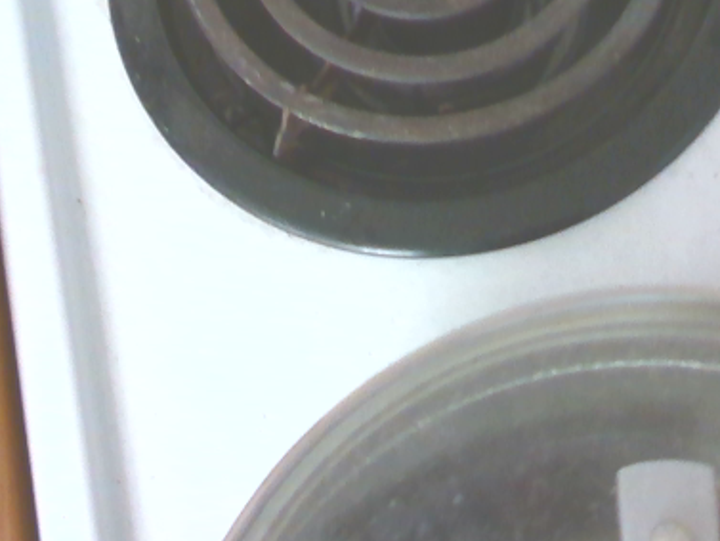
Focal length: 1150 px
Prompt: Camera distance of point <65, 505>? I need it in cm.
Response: ~29.8 cm

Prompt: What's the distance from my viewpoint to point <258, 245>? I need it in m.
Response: ~0.311 m

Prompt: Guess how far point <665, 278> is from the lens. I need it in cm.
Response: ~29.3 cm

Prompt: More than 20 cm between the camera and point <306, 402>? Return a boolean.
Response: True

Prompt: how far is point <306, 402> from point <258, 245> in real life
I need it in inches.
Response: ~1.8 in

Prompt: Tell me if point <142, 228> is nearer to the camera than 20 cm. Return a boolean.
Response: False

